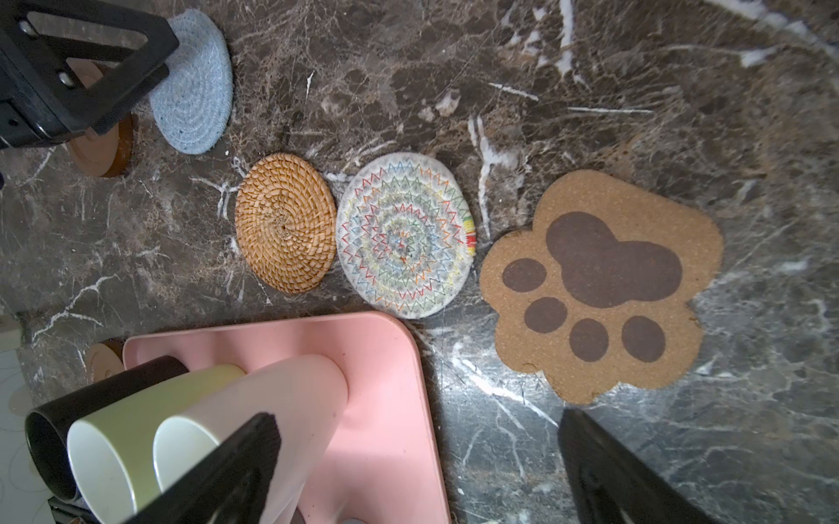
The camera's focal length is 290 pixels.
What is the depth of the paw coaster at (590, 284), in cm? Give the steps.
Physical size: about 11.9 cm
Edge pixels: (556, 392), (638, 188)
Apparent size = sqrt((638 - 556)^2 + (392 - 188)^2) = 220 px
Distance = focal length * physical size / apparent size = 290 * 11.9 / 220 = 15.7 cm
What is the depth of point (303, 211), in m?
0.234
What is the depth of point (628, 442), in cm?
17.8
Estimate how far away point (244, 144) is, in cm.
25.1
